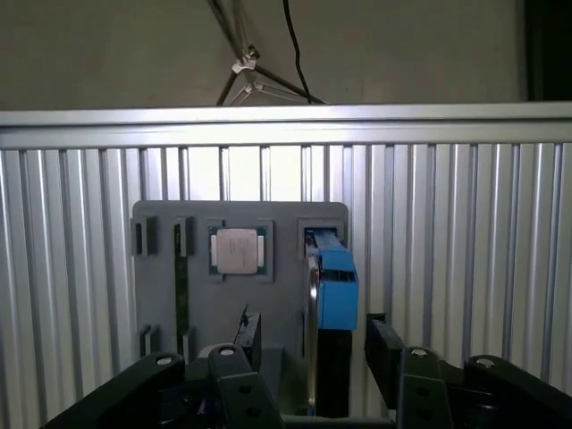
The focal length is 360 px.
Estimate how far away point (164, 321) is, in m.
0.344
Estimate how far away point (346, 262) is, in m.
0.202
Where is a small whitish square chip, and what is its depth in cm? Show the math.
Position in the image: (237, 245)
Opposite edges: (236, 229), (236, 273)
Size in the image = 273 − 229 = 44 px
Real size ≈ 4.1 cm
Distance from the camera = focal length × real size / size in the image = 360 × 4.1 / 44 = 33.5 cm
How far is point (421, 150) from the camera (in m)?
0.335
